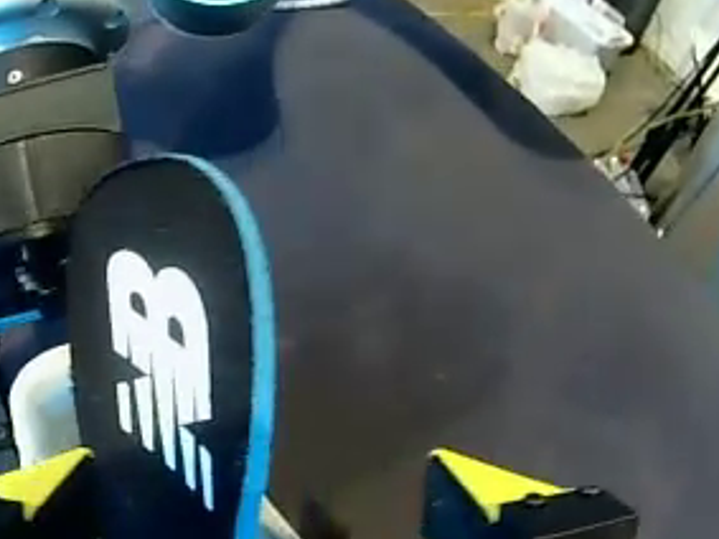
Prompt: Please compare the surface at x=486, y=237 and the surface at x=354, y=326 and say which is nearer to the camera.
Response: surface at x=354, y=326

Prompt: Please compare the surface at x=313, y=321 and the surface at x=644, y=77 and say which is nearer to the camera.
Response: surface at x=313, y=321

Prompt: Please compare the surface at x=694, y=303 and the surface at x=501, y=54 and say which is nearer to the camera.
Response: surface at x=694, y=303

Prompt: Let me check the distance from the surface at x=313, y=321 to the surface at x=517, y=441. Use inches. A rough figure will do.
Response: 5

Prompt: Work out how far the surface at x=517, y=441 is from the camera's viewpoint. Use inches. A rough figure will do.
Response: 11

